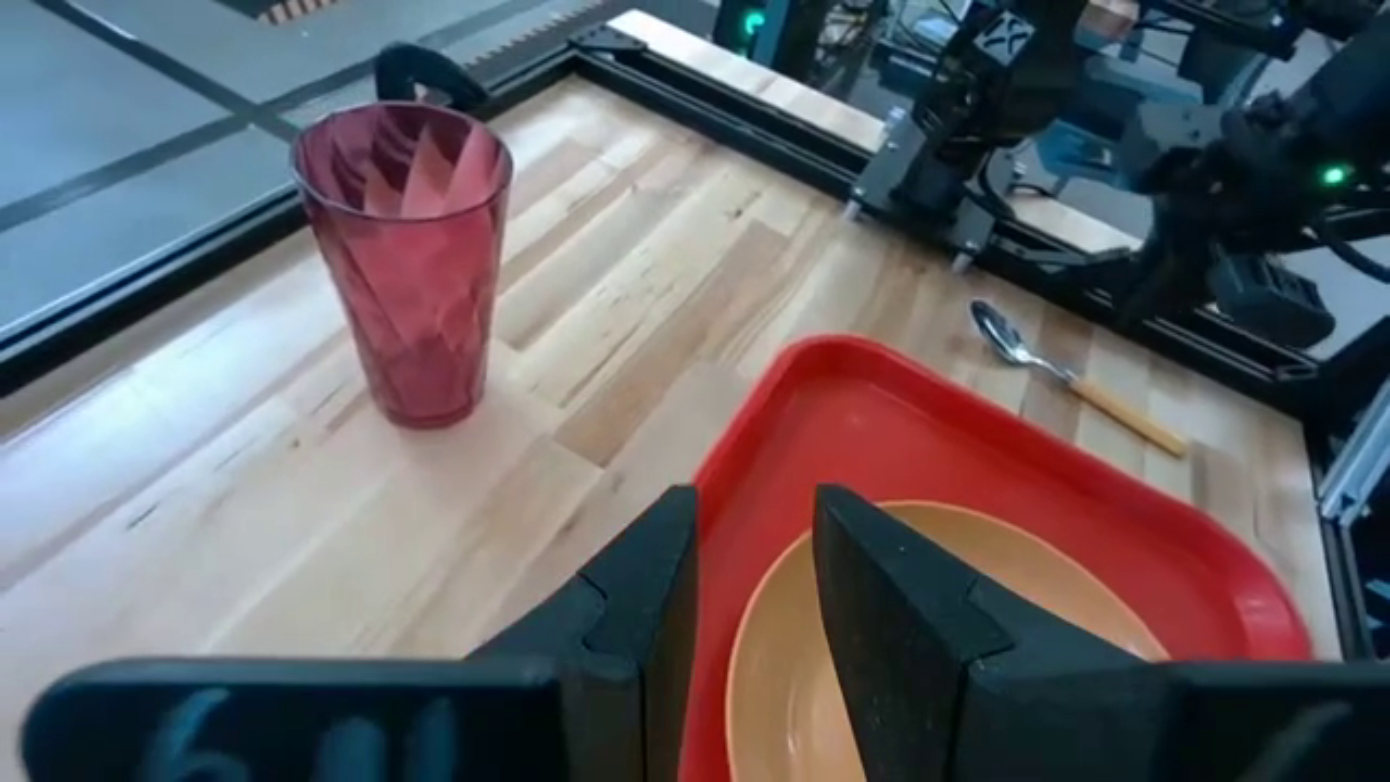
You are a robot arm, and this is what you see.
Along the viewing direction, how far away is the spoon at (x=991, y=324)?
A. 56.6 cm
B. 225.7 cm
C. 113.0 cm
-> A
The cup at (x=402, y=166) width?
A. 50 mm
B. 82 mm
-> B
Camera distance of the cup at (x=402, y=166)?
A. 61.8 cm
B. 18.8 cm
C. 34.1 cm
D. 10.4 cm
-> C
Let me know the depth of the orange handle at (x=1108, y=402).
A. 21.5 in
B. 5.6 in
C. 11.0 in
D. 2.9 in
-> A
